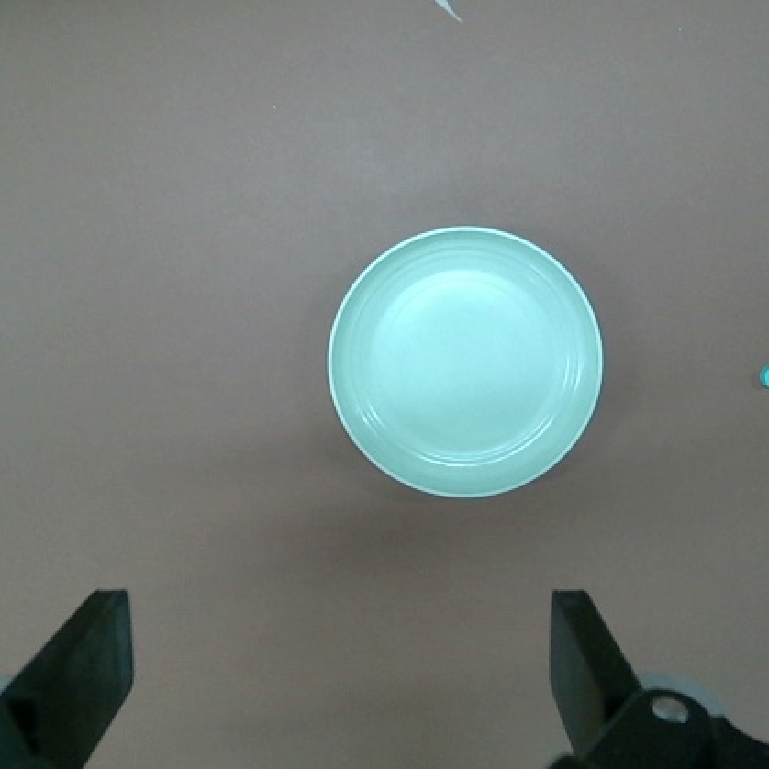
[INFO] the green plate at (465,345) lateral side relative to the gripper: Right
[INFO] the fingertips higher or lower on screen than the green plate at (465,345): Lower
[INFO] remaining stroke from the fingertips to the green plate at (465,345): 0.371 meters
